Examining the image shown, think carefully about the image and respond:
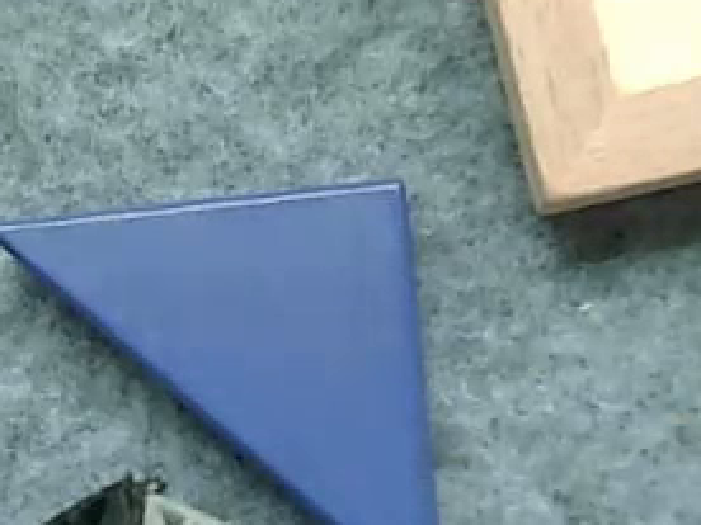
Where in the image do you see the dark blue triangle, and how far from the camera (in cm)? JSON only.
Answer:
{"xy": [280, 336], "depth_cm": 12.2}

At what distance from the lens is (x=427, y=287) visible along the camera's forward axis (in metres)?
0.132

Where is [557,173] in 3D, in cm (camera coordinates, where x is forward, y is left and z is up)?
(12.4, -2.1, 0.9)

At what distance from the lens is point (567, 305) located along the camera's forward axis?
13.1cm

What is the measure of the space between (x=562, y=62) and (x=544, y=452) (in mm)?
42

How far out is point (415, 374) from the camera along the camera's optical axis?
12.2 centimetres

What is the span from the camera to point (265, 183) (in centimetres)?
13.4

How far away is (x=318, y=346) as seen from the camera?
0.122 metres

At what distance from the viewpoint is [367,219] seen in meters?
0.124

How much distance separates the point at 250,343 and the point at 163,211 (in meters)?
0.017

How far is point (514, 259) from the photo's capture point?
0.433ft

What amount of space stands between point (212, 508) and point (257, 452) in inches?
0.51

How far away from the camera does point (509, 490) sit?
5.02 inches

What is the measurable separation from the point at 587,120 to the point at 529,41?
0.010 meters

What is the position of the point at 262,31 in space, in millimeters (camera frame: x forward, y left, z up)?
(137, 10, 27)
